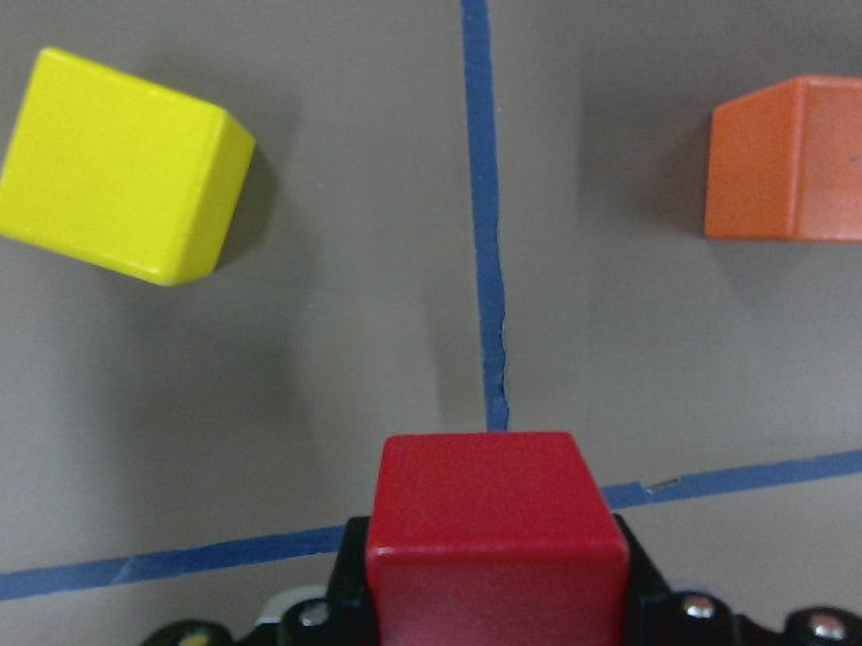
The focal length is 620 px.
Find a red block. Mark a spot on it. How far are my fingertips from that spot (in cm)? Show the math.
Where the fingertips would meet: at (483, 549), depth: about 16.0 cm
Red block: at (499, 548), depth: about 12.0 cm
Forward = object depth - fingertip depth = 12.0 - 16.0 = -4.0 cm
Right of the fingertips: about 0.0 cm
Down from the fingertips: about -1.5 cm
Distance = sqrt(forward^2 + right^2 + down^2) = sqrt((-4.0)^2 + 0.0^2 + (-1.5)^2) = 4.3 cm
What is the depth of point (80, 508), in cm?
21.9
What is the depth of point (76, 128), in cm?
15.8
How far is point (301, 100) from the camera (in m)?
0.210
